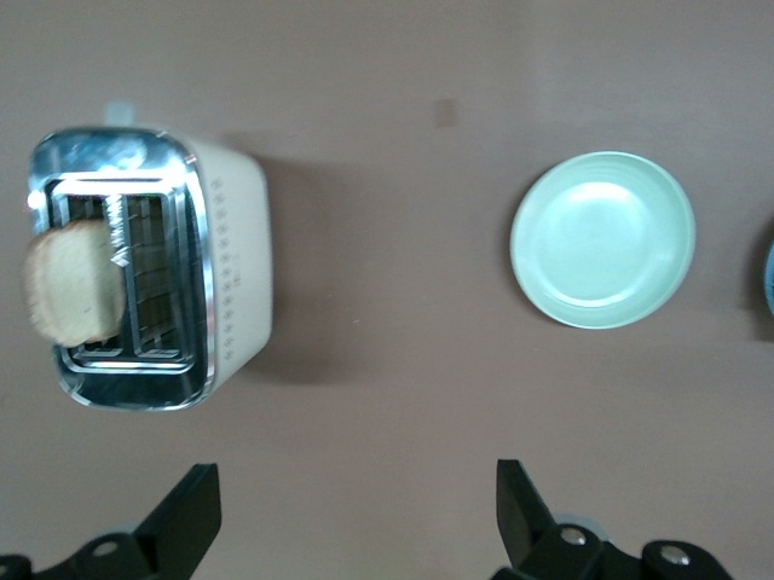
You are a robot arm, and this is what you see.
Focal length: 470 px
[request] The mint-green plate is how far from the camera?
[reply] roughly 54.0 cm
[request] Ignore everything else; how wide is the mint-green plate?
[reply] roughly 20.8 cm
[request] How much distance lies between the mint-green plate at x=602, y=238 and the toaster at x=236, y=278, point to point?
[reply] roughly 40.7 cm
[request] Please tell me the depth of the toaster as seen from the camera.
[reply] roughly 44.7 cm
